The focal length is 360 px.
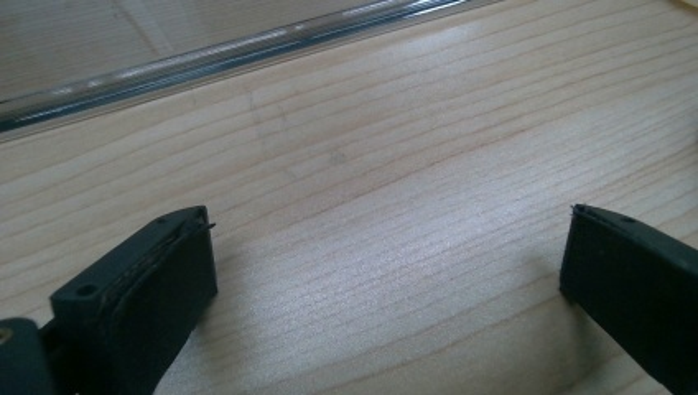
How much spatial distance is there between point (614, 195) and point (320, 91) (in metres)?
0.099

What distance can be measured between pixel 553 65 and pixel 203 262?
136 mm

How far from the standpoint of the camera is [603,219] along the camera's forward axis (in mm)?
73

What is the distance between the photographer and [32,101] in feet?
0.409

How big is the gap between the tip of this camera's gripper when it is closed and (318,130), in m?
0.035

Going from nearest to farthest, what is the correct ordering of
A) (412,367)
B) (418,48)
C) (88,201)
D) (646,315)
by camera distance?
1. (646,315)
2. (412,367)
3. (88,201)
4. (418,48)

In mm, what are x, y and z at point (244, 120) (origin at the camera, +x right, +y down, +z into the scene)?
(-35, -26, 120)

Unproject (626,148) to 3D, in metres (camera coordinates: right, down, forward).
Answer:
(0.090, -0.015, 0.114)

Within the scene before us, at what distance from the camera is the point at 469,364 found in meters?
0.087

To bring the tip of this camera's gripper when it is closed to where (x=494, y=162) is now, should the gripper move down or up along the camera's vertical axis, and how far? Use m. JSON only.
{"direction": "up", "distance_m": 0.018}

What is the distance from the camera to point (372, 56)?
13.3 cm

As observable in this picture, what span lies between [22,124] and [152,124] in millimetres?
45

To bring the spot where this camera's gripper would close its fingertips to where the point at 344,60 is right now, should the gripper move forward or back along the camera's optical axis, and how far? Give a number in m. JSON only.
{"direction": "forward", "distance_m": 0.020}

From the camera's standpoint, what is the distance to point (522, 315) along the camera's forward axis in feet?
0.300

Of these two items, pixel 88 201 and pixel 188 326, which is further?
pixel 88 201

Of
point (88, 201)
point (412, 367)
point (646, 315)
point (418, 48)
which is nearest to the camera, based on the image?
point (646, 315)

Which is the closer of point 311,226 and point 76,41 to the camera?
point 311,226

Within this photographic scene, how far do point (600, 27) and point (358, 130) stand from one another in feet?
0.356

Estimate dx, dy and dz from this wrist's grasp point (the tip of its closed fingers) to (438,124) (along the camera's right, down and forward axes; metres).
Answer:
(0.020, -0.031, 0.007)

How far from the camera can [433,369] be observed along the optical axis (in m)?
0.086

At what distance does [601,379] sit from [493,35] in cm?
11.9

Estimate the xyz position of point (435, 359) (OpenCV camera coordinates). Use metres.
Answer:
(0.022, 0.040, 0.087)

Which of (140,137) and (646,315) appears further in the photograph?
(140,137)

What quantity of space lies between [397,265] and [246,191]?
0.165ft

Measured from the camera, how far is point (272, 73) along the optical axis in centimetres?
13.0

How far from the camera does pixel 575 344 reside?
0.290 feet

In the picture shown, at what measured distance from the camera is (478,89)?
12.6 cm
